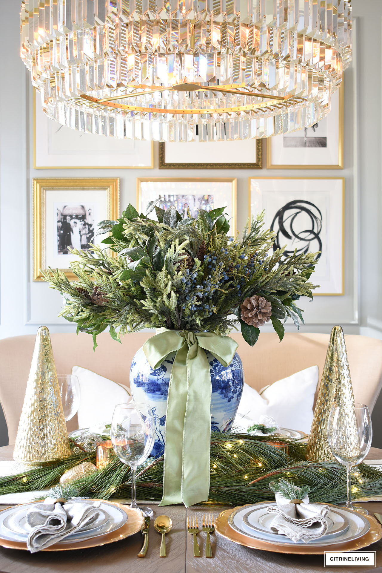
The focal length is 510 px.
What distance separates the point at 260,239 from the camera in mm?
1167

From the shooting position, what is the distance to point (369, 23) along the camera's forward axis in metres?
2.65

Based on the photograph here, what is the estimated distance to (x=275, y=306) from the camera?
3.68 ft

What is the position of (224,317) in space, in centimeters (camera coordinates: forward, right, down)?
(114, 7, 7)

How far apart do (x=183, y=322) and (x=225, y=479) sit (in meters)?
0.33

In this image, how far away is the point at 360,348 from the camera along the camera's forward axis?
7.70ft

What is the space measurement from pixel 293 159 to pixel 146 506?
6.89 ft

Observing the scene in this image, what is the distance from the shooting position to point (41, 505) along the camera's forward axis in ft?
2.60

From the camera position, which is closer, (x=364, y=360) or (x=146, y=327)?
(x=146, y=327)

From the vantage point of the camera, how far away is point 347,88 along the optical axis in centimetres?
265

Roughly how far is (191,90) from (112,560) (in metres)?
1.03

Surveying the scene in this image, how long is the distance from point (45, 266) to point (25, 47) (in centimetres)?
162

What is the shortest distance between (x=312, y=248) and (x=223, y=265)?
5.61 feet

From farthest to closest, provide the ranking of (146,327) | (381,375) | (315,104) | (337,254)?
(337,254) > (381,375) > (315,104) > (146,327)

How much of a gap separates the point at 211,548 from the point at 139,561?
109 mm

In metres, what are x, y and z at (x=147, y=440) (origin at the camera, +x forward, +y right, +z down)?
(0.89, -0.08, 0.27)

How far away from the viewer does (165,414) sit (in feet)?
3.48

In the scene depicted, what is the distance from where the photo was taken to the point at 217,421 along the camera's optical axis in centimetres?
110

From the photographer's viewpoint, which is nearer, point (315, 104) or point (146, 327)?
point (146, 327)

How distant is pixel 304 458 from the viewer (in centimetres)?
121

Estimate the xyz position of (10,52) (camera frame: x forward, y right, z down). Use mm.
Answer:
(2660, -937, -1216)

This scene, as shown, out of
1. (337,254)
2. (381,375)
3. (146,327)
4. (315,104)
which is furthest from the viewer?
(337,254)

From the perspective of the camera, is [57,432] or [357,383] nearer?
[57,432]
